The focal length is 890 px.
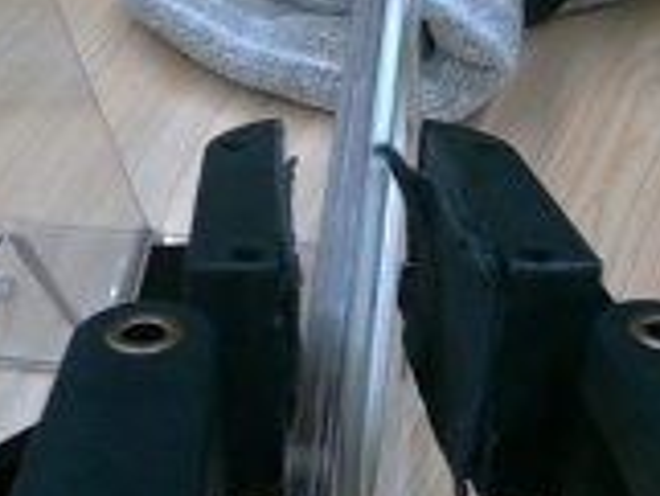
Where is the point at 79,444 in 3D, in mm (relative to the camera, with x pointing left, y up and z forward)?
(18, -14, 63)

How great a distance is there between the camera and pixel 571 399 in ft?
0.27

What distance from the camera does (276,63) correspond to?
0.28 meters

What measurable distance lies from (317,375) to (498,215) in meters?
0.02

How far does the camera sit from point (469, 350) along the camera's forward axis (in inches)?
3.37

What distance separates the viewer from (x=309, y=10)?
28.8 centimetres

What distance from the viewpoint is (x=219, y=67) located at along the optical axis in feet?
0.97

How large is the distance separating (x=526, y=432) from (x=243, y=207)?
0.116 feet

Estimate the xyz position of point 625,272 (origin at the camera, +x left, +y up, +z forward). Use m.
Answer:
(-0.080, -0.007, 0.246)

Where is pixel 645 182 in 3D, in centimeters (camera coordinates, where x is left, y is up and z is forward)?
(-9.2, 1.9, 26.3)

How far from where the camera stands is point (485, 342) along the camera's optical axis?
0.08 metres

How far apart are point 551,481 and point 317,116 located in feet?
0.70

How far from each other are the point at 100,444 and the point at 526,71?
25.2 cm

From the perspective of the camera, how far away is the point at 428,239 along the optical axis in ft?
0.31

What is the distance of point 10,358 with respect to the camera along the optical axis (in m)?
0.23

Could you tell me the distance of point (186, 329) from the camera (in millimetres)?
76

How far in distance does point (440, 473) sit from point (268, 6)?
0.16 m
